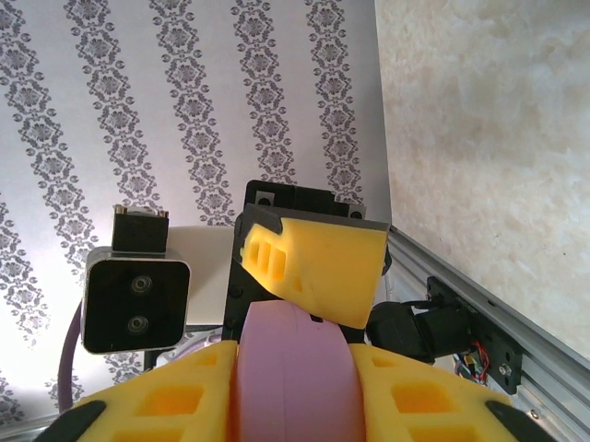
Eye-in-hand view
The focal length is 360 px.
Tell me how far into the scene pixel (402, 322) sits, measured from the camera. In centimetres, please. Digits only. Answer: 47.3
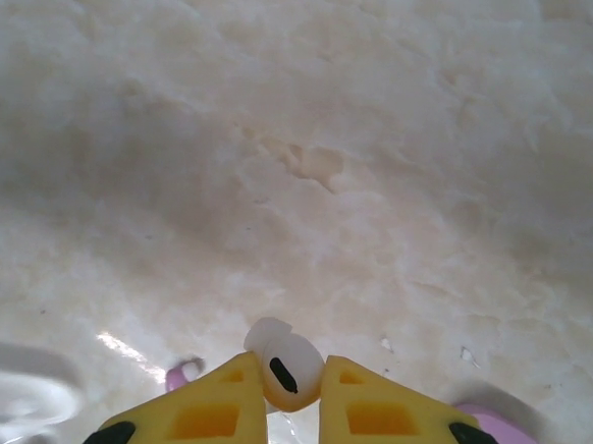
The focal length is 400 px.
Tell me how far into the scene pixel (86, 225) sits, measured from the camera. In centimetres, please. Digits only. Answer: 28.8
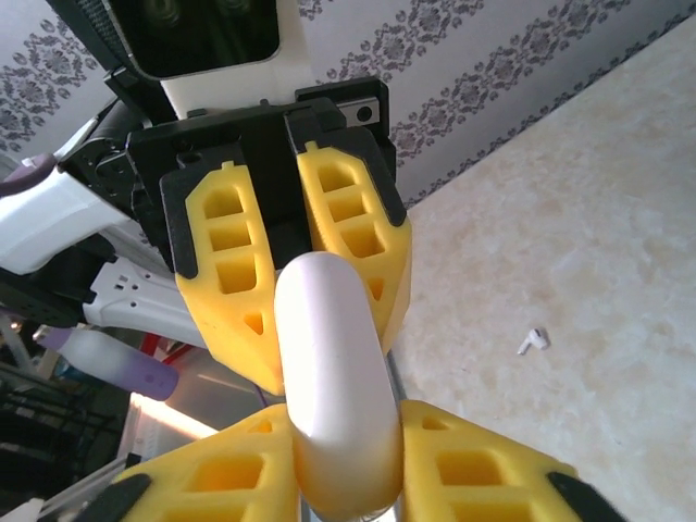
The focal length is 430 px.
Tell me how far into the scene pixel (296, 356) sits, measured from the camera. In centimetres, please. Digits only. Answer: 8.4
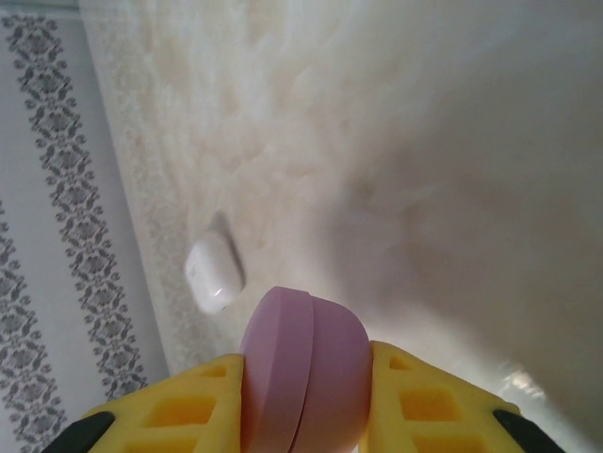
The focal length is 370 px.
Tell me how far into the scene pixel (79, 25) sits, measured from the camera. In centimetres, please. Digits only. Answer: 60.1
